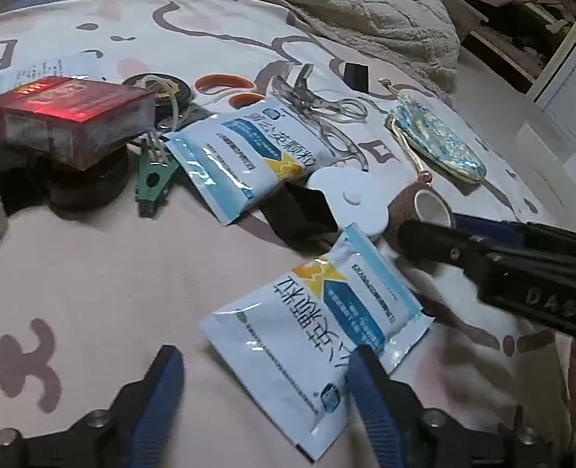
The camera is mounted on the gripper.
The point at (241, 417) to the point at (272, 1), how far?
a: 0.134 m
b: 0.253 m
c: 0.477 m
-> c
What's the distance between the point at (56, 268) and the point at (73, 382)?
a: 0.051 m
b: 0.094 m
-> a
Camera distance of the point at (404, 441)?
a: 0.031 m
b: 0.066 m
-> b
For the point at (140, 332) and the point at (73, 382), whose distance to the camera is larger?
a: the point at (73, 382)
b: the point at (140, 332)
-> b
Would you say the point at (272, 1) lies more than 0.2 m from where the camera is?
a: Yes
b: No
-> a
